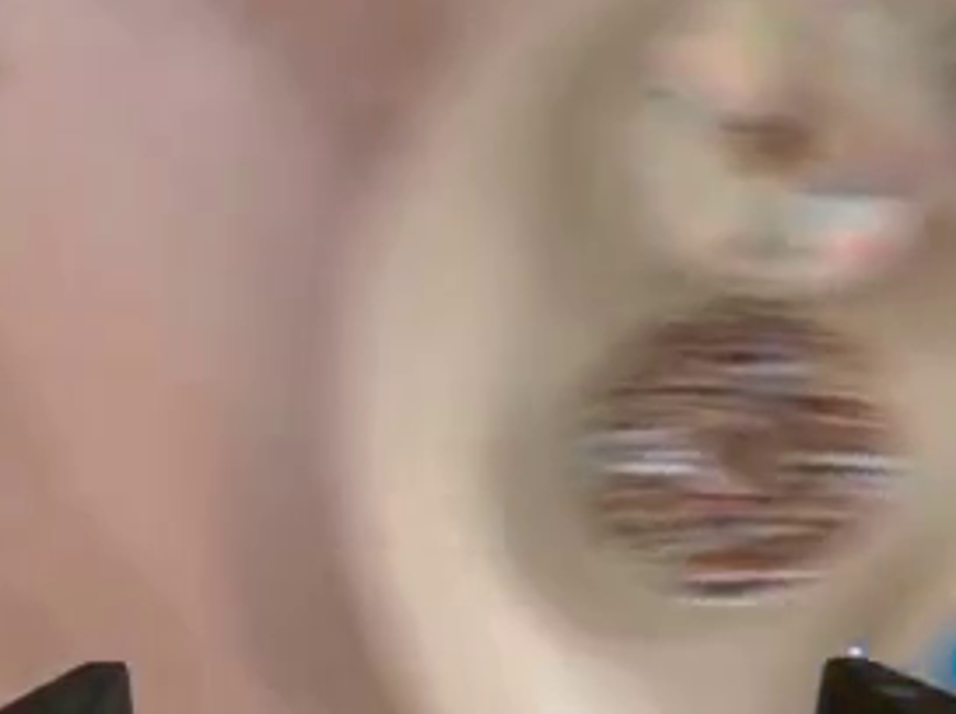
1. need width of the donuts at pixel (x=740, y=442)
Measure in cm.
4.7 cm
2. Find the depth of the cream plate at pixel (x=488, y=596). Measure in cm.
20.2 cm
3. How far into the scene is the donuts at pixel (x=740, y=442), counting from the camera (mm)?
184 mm
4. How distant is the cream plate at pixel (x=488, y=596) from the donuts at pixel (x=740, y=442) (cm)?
5.1 cm
